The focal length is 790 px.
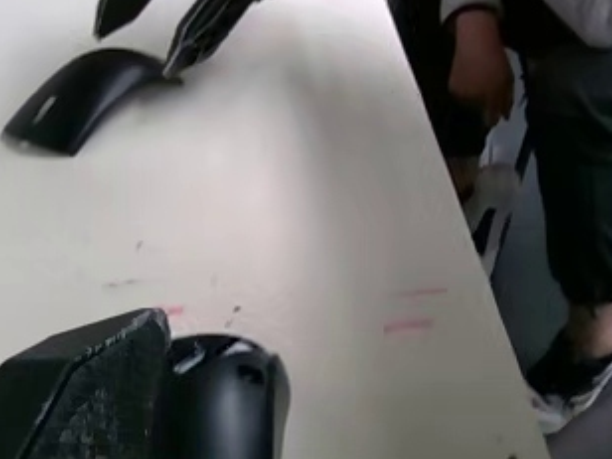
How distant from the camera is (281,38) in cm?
54.0

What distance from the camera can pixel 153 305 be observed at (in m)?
0.328

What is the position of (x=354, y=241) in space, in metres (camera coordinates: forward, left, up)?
(0.353, -0.022, -0.006)

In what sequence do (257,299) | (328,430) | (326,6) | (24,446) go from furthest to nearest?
(326,6) > (257,299) > (328,430) > (24,446)

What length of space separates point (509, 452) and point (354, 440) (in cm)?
5.2

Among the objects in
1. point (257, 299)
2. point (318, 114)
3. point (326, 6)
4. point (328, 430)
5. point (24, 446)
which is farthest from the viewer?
point (326, 6)

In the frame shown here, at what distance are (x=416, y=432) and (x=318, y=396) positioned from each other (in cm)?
3.8

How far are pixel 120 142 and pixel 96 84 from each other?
0.044 m

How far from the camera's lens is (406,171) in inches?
15.63

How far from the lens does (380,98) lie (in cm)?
46.1

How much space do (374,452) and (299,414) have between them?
3.1cm

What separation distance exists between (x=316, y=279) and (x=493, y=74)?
816 millimetres

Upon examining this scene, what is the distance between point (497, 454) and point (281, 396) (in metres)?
0.075

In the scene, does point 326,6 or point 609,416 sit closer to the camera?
point 609,416

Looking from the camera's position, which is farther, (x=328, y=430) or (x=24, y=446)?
(x=328, y=430)

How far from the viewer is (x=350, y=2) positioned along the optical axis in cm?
58.5

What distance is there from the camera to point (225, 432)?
0.237 meters

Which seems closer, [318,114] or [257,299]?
[257,299]

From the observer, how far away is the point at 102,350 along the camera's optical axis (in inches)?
3.27

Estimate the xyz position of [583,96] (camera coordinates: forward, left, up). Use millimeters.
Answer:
(906, -327, 157)

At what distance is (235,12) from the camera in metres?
0.494

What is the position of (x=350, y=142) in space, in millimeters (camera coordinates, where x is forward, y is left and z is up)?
(424, -25, 47)

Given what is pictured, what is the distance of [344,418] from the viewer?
10.67 inches
